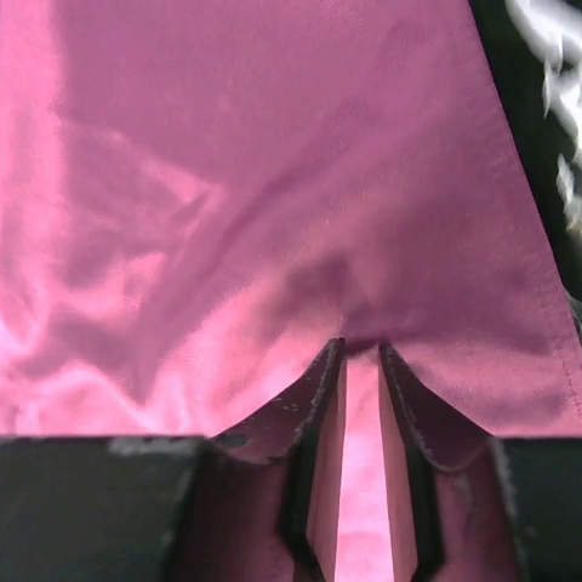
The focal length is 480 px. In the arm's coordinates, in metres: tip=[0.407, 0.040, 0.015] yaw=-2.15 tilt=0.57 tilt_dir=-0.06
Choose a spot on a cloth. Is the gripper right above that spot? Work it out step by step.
Cloth: pixel (220, 187)
Where the gripper would land: (362, 351)
Error right in the picture: about -0.044 m
Error up in the picture: about 0.051 m
Picture right, in the arm's axes = (cos(yaw), sin(yaw)) = (cos(-2.15), sin(-2.15)) = (-0.547, -0.837)
Picture up, in the arm's axes = (-sin(yaw), cos(yaw)) = (0.837, -0.547)
Move = error right * picture right + error up * picture up = -0.044 * (-0.547, -0.837) + 0.051 * (0.837, -0.547) = (0.067, 0.009) m
New position = tip + move = (0.407, 0.040) + (0.067, 0.009) = (0.474, 0.049) m
Length of the move = sqrt(0.067^2 + 0.009^2) = 0.068 m
Lined up (within 0.02 m)? 0.068 >= 0.02, so no
